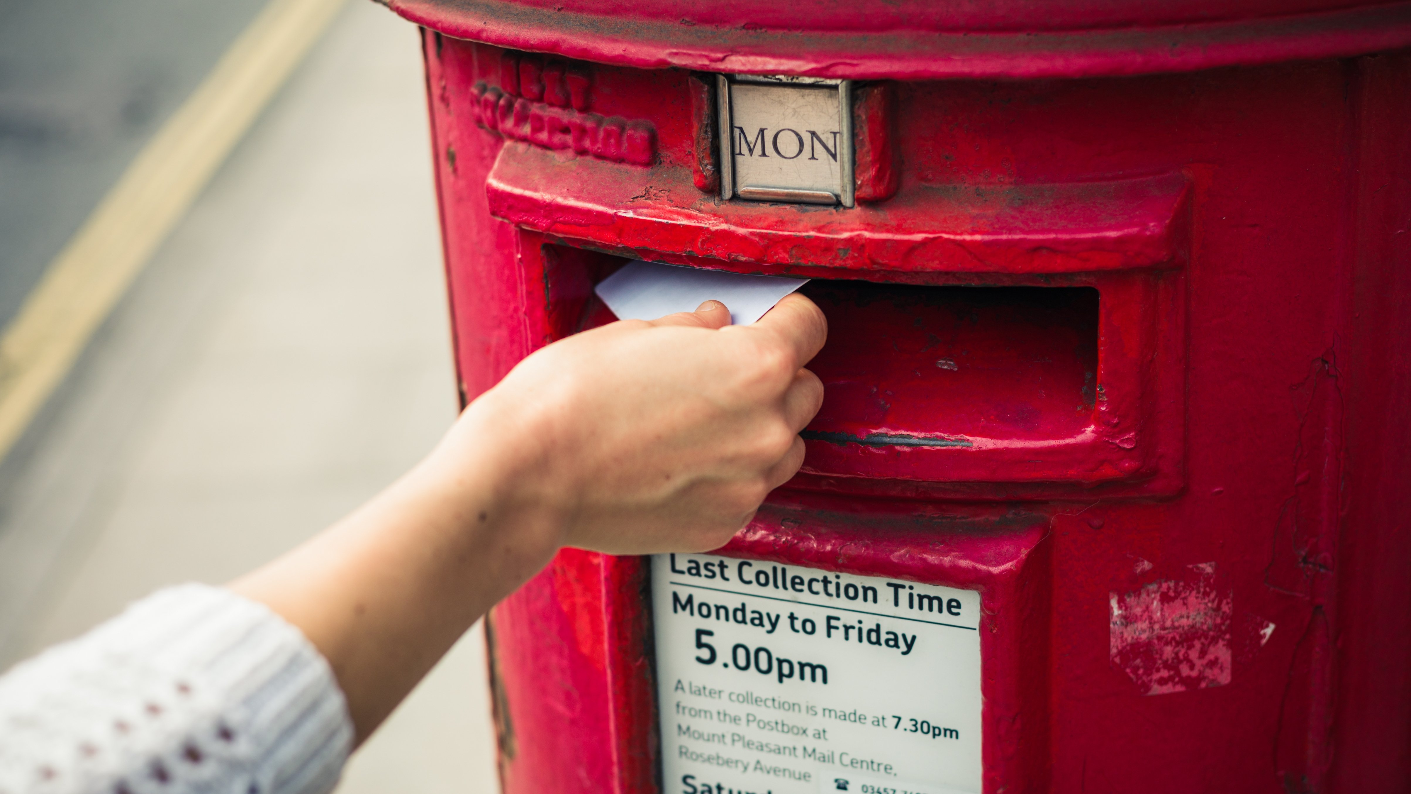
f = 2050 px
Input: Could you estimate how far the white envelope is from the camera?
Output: 93.4cm
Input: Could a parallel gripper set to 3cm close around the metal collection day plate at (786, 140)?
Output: no
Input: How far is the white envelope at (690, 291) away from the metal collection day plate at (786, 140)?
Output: 10.4cm
